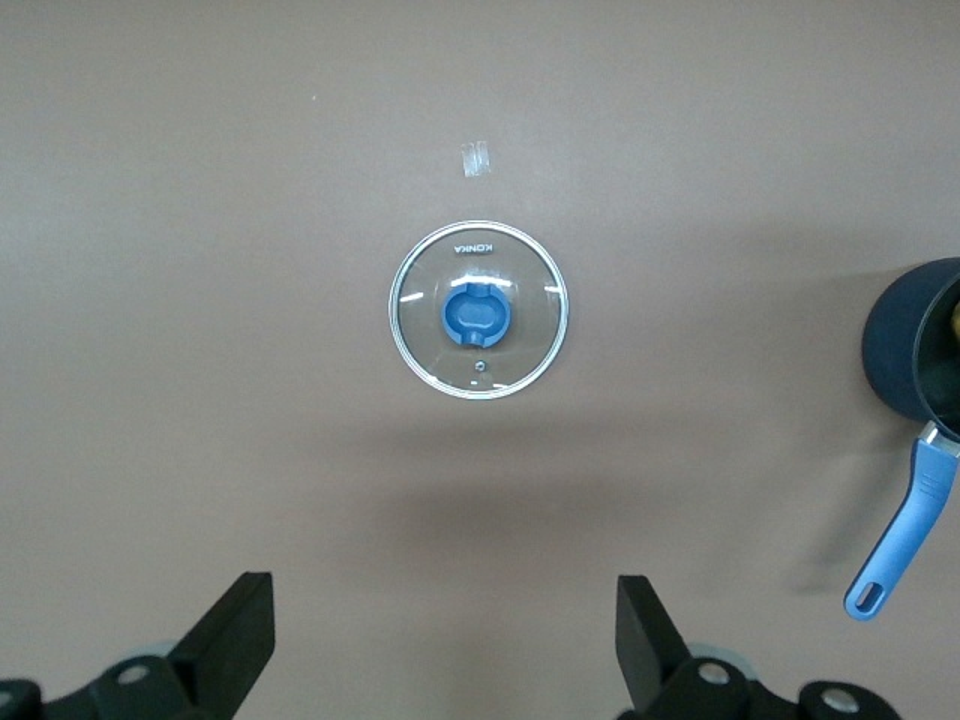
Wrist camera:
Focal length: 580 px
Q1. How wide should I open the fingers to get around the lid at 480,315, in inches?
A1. 6.7

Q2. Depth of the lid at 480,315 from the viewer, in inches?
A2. 20.7

